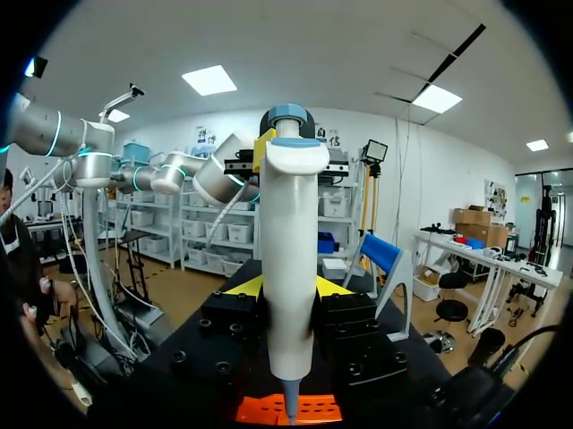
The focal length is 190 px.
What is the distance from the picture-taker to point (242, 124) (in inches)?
109.78

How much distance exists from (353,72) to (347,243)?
2289 millimetres

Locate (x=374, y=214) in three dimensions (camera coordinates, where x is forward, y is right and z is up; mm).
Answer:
(2263, 1082, -62)

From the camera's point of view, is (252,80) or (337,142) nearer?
(252,80)

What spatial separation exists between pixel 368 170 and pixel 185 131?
3100 millimetres

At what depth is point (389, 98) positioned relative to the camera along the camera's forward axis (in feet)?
6.718

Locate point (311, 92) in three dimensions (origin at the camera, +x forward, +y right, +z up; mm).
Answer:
(2260, 287, 1625)

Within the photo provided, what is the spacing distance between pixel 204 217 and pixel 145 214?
3.915 ft

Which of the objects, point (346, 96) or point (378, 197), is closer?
point (346, 96)

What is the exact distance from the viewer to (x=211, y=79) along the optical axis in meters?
1.831

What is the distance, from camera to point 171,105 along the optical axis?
7.797ft

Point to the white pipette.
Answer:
[287, 259]

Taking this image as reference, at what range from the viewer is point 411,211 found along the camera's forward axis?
8.511 feet

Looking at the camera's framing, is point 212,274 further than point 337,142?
No

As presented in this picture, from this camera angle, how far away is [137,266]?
50.98 inches

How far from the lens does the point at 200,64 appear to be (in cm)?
152.3

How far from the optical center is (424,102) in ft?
5.973

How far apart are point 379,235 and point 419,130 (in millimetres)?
1988
